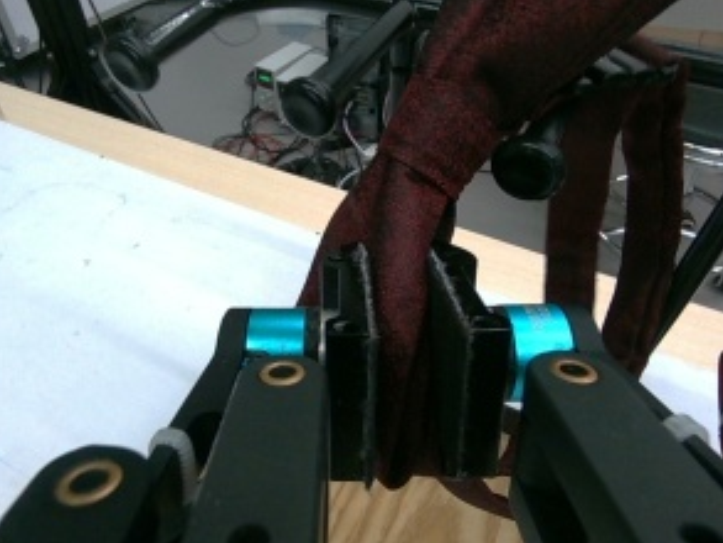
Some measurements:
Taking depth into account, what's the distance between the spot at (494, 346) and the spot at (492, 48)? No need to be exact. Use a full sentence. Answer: The real-world distance between the spot at (494, 346) and the spot at (492, 48) is approximately 5 cm.
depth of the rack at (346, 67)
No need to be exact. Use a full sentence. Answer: The distance from the camera to the rack at (346, 67) is 10 cm.
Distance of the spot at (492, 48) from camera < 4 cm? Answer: Nope
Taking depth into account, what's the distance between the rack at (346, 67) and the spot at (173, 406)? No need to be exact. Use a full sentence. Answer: Going straight from the rack at (346, 67) to the spot at (173, 406) covers 22 cm.
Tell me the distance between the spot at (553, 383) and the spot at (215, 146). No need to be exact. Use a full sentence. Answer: distance from the spot at (553, 383) to the spot at (215, 146) is roughly 159 cm
